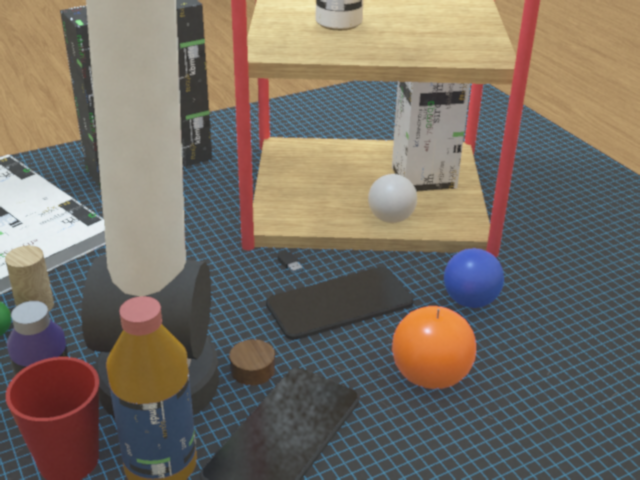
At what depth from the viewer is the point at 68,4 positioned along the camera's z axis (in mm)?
3982

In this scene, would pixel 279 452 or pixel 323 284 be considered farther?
pixel 323 284

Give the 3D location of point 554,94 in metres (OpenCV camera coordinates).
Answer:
(0.890, -0.552, 3.261)

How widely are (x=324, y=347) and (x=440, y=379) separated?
134 millimetres

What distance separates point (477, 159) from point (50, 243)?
0.575 meters

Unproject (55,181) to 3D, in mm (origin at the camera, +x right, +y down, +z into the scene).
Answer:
(-345, -76, 1119)

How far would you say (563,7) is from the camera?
4053mm

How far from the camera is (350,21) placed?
941 millimetres

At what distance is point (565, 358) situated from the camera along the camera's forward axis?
0.855 metres

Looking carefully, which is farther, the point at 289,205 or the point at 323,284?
the point at 289,205

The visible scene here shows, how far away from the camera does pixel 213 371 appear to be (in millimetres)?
787

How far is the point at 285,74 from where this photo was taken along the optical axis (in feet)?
2.888

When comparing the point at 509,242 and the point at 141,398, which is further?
the point at 509,242

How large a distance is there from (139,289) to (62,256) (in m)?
0.290

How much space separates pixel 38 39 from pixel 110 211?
321.4 centimetres

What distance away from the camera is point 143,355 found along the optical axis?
64.4 centimetres

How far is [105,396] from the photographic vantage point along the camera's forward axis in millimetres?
766

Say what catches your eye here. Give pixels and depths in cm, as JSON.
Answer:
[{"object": "cylinder", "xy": [252, 362], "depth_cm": 81.3}]
